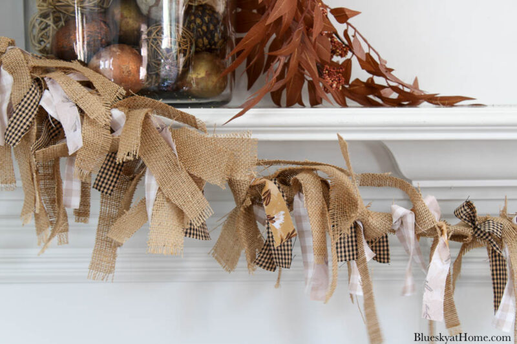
est. distance the brown gingham ribbon @ [493, 248] to the patterned sphere @ [120, 66] (cm):
59.9
est. distance the decorative ball @ [166, 55] to the metallic gold ball @ [205, 76] (cm):
6.3
est. distance the copper colored ball @ [85, 34] to point [53, 172] (cm):
19.5
est. distance point [211, 151] to point [218, 30] (cm):
19.6
the patterned sphere @ [120, 66] depth from viewpoint (cm):
88.9
depth of the brown gingham ribbon @ [493, 248] (cm):
98.2
